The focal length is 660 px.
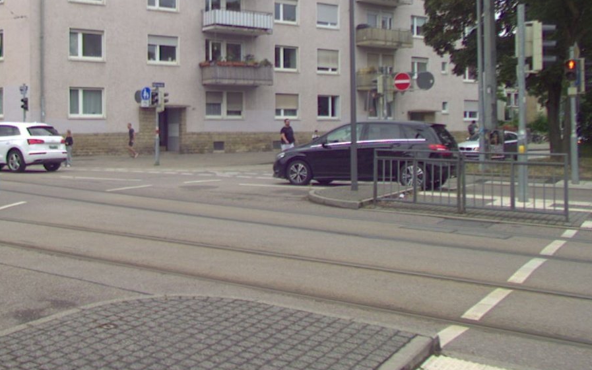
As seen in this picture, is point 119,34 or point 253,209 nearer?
point 253,209

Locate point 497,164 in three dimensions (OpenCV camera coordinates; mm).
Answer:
(2963, -327, 10834)

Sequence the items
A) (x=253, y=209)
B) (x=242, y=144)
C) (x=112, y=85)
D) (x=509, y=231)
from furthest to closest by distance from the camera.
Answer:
(x=242, y=144) → (x=112, y=85) → (x=253, y=209) → (x=509, y=231)

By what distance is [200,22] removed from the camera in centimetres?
3619

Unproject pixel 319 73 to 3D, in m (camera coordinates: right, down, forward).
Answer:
(1.42, -6.92, 42.87)

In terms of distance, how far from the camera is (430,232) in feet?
30.8

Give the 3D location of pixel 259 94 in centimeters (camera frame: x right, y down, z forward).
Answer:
(-222, -519, 3943)

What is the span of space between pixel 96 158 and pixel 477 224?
25.3 metres

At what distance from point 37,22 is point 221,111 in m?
11.9

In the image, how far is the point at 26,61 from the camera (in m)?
29.6

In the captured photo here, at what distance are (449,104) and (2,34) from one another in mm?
33252

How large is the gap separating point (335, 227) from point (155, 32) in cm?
2711

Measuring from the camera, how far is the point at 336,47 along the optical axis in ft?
143

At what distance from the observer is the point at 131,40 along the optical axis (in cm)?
3329

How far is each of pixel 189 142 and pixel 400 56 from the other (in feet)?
61.1

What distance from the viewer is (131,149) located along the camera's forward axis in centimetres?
3157

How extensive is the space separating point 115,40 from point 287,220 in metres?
25.0

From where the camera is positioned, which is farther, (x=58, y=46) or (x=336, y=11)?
(x=336, y=11)

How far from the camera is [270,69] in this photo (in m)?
38.1

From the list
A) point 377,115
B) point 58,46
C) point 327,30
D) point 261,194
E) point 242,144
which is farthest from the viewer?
point 377,115

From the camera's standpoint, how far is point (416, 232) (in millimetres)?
9435

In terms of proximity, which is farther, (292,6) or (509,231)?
(292,6)

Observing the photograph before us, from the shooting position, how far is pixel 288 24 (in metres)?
40.8
